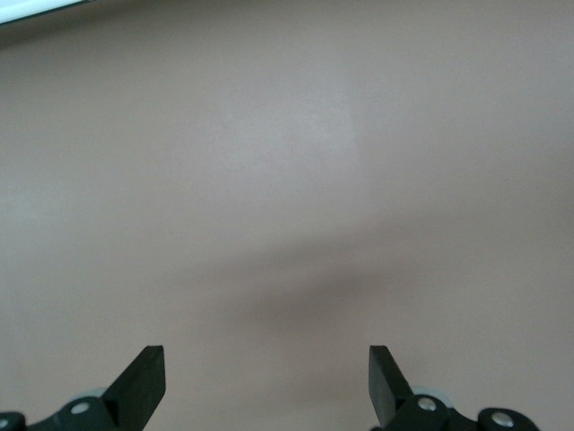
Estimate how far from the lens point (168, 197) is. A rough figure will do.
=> around 55 cm
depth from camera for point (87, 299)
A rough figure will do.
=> around 57 cm
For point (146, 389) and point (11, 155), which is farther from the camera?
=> point (11, 155)
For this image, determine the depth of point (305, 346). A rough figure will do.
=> around 57 cm
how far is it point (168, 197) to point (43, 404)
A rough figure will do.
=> around 43 cm
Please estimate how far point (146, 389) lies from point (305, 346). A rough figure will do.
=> around 47 cm
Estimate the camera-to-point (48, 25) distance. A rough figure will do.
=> around 52 cm
